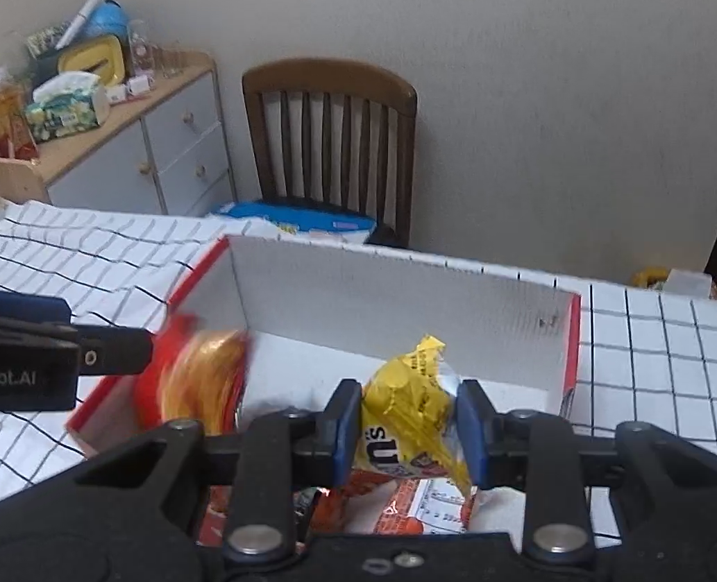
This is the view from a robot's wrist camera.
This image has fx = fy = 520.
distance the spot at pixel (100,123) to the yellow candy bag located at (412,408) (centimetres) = 98.1
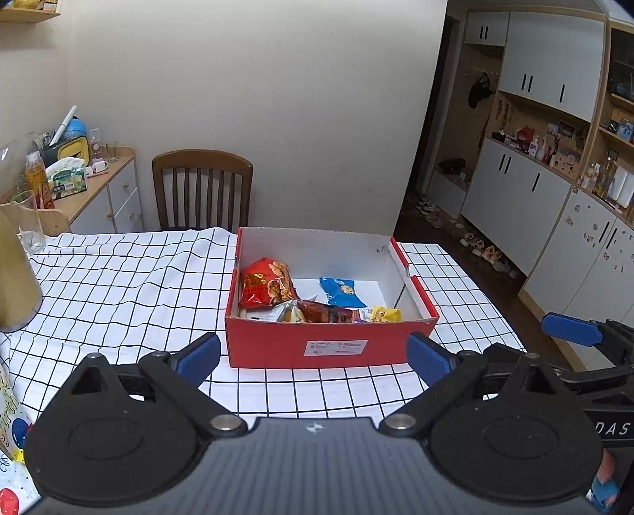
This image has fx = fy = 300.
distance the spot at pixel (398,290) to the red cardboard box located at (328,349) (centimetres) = 18.8
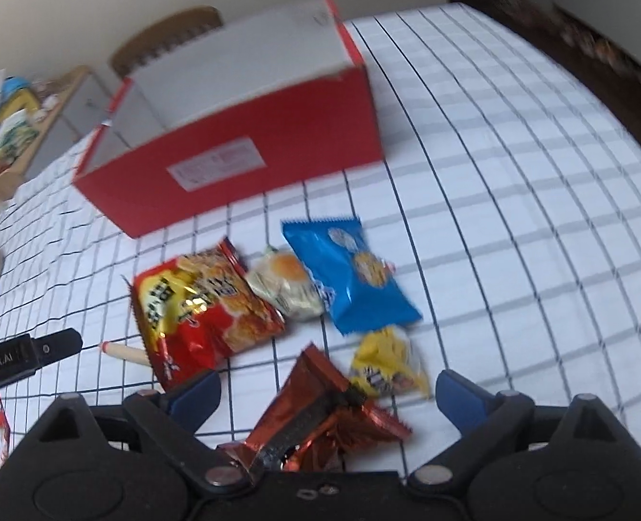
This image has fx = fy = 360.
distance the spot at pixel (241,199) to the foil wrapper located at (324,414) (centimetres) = 22.9
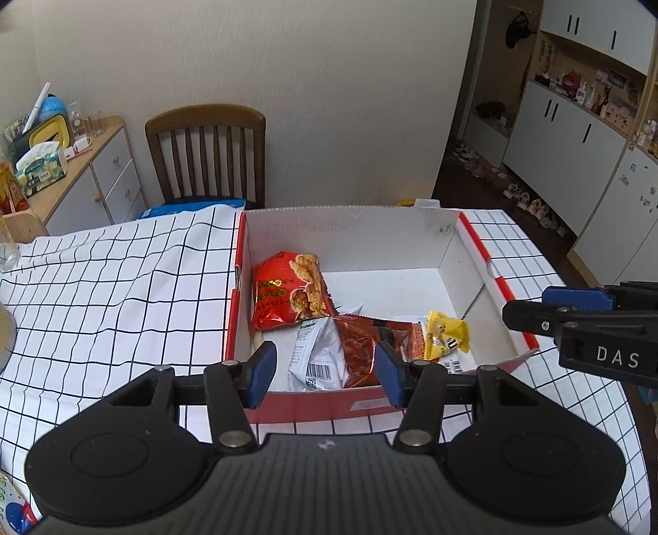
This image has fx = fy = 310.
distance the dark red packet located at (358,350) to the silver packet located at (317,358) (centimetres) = 4.3
